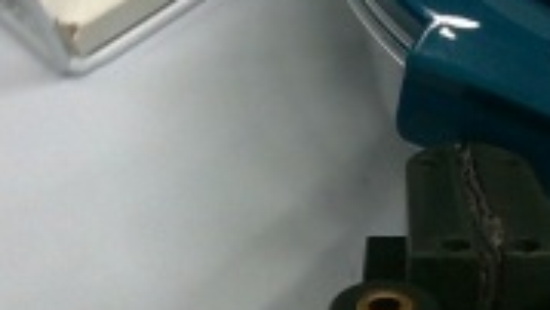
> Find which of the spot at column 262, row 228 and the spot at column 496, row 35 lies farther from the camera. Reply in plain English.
Depth comparison of the spot at column 262, row 228 and the spot at column 496, row 35: the farther is the spot at column 262, row 228.
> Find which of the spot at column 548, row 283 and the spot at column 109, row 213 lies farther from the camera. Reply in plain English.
Depth comparison of the spot at column 548, row 283 and the spot at column 109, row 213: the farther is the spot at column 109, row 213.
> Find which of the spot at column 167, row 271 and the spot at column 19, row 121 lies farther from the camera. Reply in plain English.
Depth comparison of the spot at column 167, row 271 and the spot at column 19, row 121: the farther is the spot at column 19, row 121.
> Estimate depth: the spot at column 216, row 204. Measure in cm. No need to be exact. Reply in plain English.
From the viewpoint of this photo, the spot at column 216, row 204 is 17 centimeters away.
